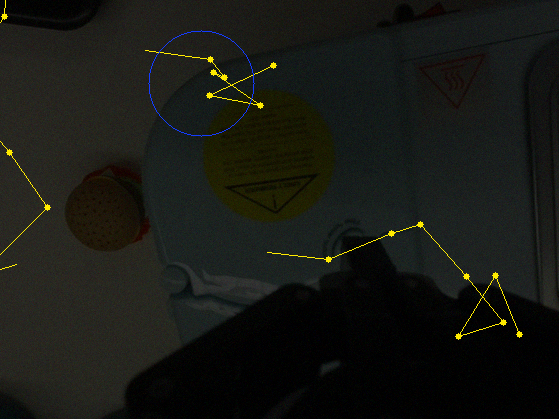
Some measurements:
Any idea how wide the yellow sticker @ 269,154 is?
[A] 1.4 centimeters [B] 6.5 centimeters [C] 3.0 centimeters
[B] 6.5 centimeters
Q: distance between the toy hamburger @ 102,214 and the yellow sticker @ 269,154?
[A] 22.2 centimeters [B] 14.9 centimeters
[A] 22.2 centimeters
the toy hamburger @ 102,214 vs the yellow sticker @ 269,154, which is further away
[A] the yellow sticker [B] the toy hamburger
[B] the toy hamburger
